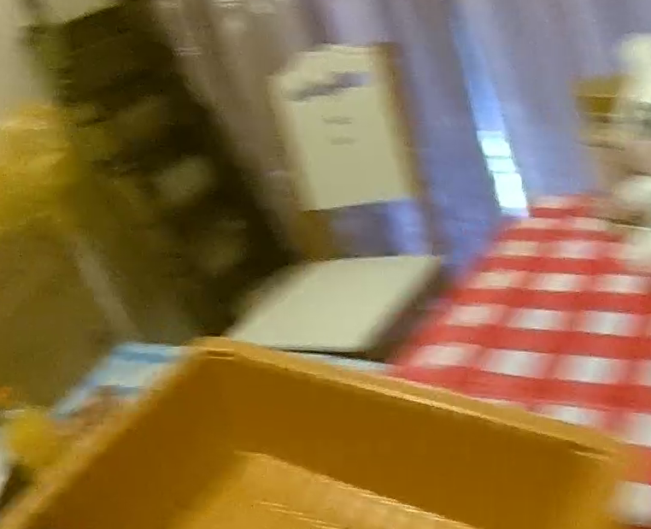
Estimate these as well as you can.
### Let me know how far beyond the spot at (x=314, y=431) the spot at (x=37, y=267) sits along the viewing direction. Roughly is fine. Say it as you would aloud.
one hundred six centimetres

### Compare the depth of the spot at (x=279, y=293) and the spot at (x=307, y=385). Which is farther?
the spot at (x=279, y=293)

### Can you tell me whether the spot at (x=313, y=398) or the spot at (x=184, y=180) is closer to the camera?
the spot at (x=313, y=398)

